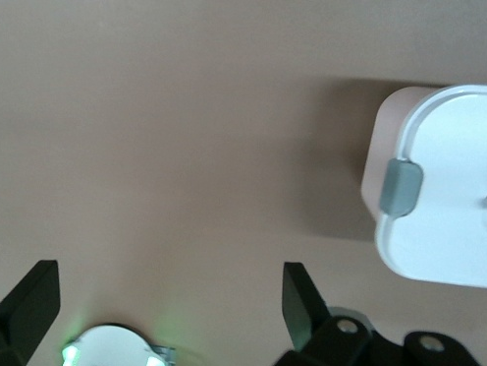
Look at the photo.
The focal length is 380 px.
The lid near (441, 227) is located 39.9 centimetres from the end effector's fingertips.
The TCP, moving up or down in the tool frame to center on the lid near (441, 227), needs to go 6.4 centimetres down.
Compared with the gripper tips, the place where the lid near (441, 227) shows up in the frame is higher.
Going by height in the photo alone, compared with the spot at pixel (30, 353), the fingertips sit higher.
